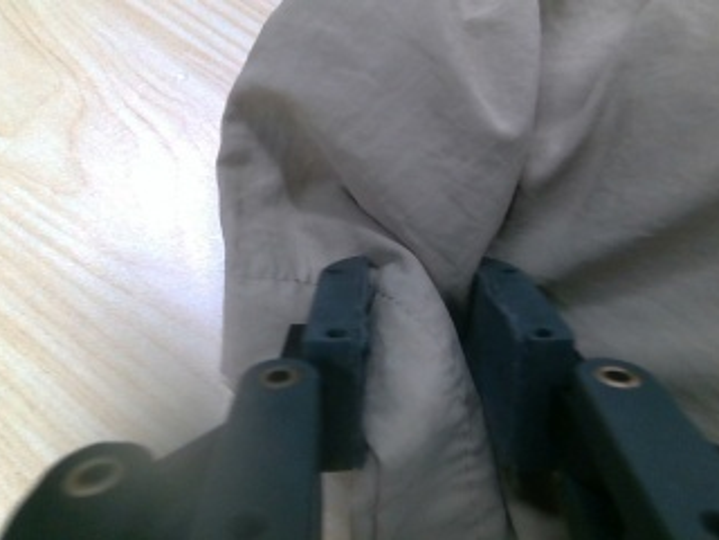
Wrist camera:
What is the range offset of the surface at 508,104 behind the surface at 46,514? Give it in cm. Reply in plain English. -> 5 centimetres.
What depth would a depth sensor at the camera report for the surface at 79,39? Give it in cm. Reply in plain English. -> 16 centimetres.
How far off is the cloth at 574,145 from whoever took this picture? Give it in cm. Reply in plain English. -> I'd estimate 11 centimetres.
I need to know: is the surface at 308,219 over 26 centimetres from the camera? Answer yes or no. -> No
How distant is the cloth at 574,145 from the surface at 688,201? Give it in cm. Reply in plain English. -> ~3 centimetres
